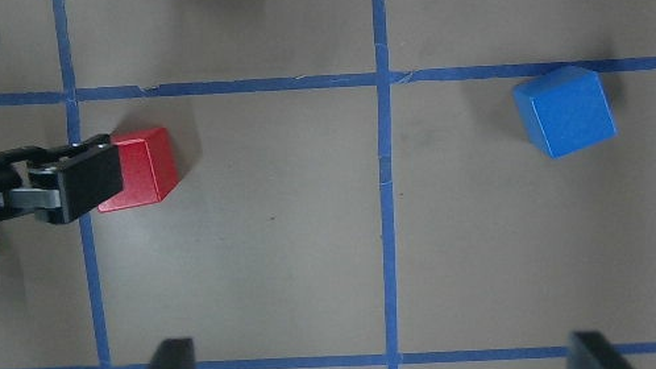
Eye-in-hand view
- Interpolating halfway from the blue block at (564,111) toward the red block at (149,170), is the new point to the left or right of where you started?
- Left
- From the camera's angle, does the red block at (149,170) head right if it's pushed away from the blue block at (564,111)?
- No
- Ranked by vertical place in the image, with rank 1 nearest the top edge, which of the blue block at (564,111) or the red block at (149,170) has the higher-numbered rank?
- The red block
